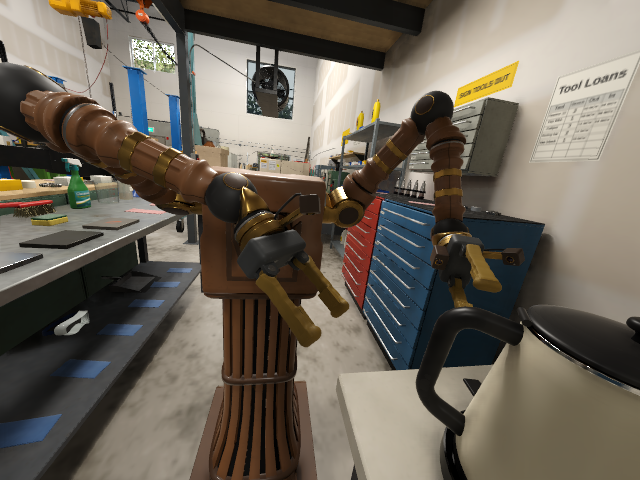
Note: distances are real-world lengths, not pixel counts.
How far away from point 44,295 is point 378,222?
6.850 feet

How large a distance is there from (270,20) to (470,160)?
3.001 m

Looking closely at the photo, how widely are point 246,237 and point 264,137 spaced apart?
1202.0 cm

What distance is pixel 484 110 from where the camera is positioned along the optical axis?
4.373 ft

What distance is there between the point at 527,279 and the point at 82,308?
102.13 inches

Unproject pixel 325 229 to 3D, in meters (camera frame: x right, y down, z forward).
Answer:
(0.098, -0.187, 4.071)

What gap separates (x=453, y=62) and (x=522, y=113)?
0.939m

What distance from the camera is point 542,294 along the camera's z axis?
46.73 inches

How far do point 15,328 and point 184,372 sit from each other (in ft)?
2.674

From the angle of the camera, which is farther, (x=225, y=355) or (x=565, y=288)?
(x=565, y=288)

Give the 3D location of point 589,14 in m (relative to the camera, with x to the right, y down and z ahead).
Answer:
(1.249, -1.045, 1.061)

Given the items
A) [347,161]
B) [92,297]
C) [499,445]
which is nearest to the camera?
[499,445]

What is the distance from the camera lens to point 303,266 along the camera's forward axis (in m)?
0.323

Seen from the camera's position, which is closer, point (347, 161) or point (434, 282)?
point (434, 282)

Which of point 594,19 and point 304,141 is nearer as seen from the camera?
point 594,19

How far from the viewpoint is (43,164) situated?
3.564 m

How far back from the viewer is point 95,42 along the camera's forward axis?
3.707 m

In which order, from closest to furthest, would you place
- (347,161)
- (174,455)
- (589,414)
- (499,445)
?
(589,414), (499,445), (174,455), (347,161)

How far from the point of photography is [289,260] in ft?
1.063

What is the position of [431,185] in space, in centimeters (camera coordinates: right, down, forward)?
(102.3, -50.0, 210.1)

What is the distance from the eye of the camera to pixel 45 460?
0.704 m

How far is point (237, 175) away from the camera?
1.032 ft

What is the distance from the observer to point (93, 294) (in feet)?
5.027
